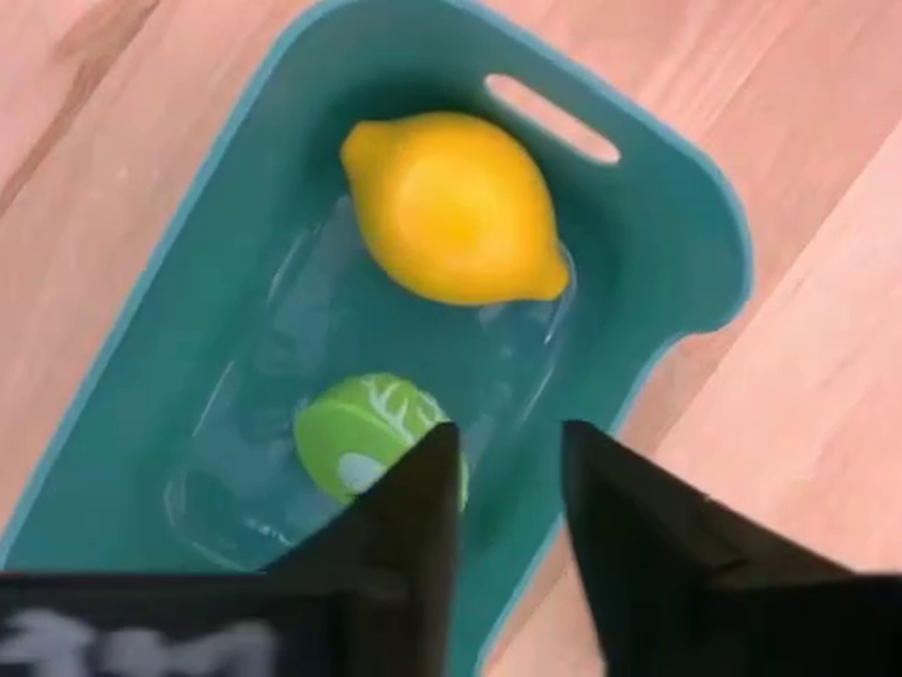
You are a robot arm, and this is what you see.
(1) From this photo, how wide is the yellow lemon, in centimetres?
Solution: 4.2 centimeters wide.
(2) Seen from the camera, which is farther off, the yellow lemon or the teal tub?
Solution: Probably the teal tub.
